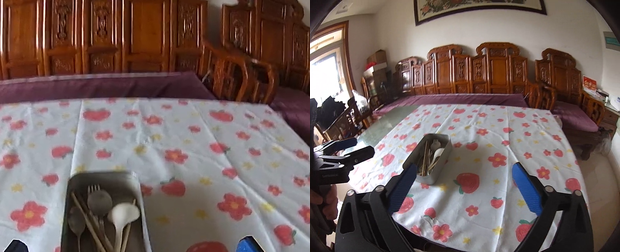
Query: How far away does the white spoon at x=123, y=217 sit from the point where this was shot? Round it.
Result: ~38 centimeters
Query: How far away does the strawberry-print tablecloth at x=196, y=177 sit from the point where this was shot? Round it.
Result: ~53 centimeters
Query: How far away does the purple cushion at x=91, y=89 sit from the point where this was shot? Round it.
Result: ~118 centimeters
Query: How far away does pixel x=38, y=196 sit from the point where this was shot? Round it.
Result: ~43 centimeters
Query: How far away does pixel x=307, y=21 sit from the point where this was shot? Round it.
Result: ~151 centimeters
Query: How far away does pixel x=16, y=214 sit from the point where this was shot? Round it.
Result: ~39 centimeters
